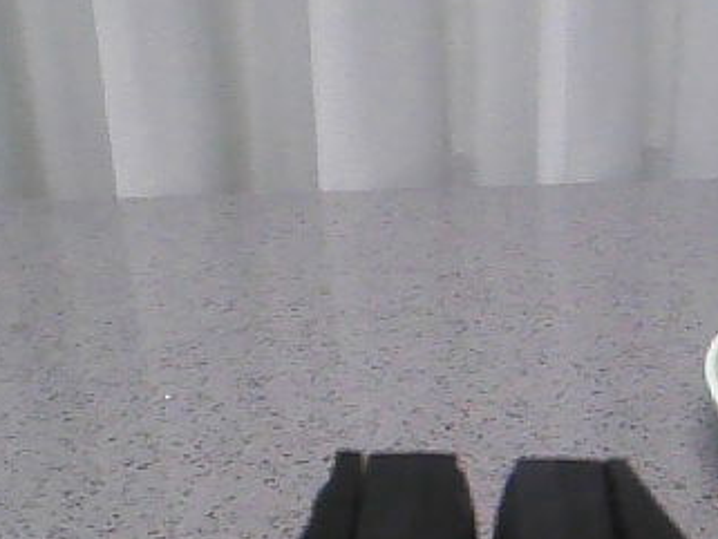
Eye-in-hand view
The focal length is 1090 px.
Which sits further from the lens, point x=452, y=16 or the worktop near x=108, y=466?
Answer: point x=452, y=16
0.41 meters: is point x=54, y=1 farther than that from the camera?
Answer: yes
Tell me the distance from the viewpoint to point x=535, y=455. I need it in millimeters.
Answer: roughly 354 millimeters
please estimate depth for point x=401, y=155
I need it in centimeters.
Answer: roughly 72.3 centimeters
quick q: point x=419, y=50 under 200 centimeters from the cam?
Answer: yes
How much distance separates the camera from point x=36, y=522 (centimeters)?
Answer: roughly 34.5 centimeters
